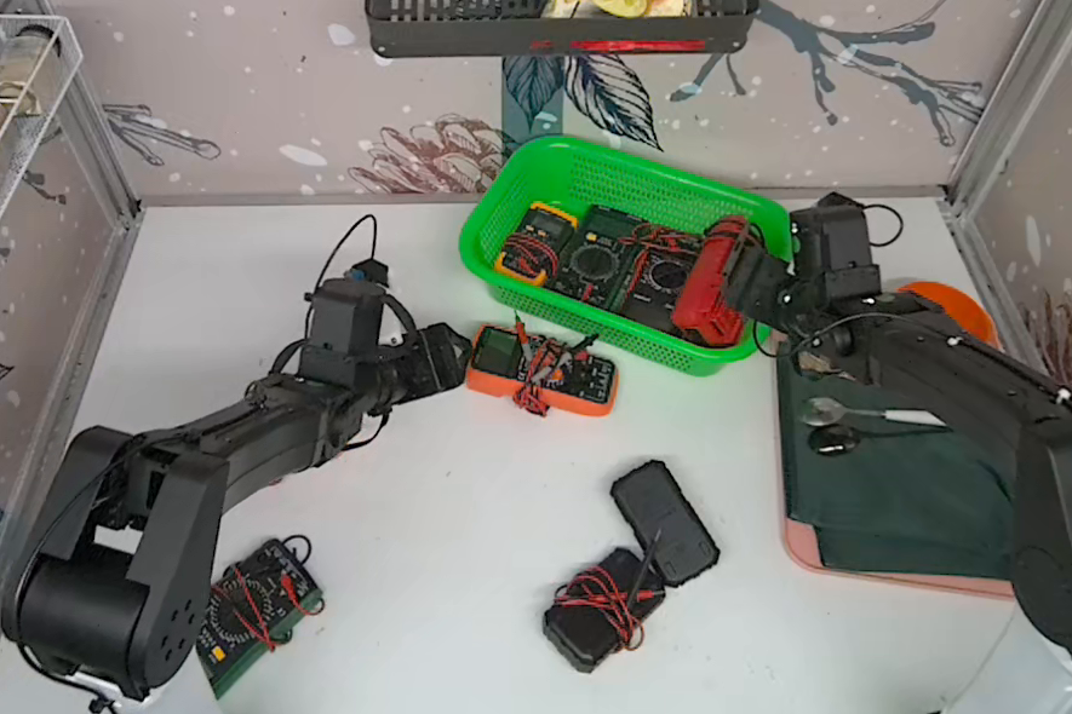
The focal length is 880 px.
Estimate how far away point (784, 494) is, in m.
0.934
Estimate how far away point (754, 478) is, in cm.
95.0
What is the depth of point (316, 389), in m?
0.732
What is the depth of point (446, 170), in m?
1.249
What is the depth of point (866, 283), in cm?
75.4
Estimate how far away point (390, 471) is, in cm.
97.0
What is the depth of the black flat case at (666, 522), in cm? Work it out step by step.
Endpoints: (636, 471), (696, 573)
True size ~ 11.4 cm
Apparent size = sqrt((696 - 636)**2 + (573 - 471)**2) = 118 px
Depth = focal length * true size / apparent size = 880 * 11.4 / 118 = 85.0 cm
